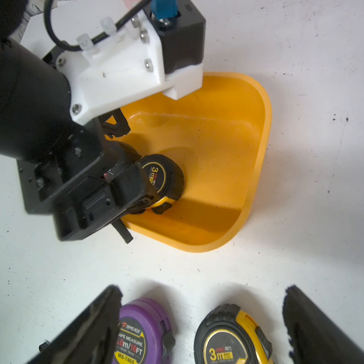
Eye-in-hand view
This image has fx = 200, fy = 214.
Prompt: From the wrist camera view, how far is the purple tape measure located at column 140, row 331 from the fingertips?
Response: Something like 5.7 inches.

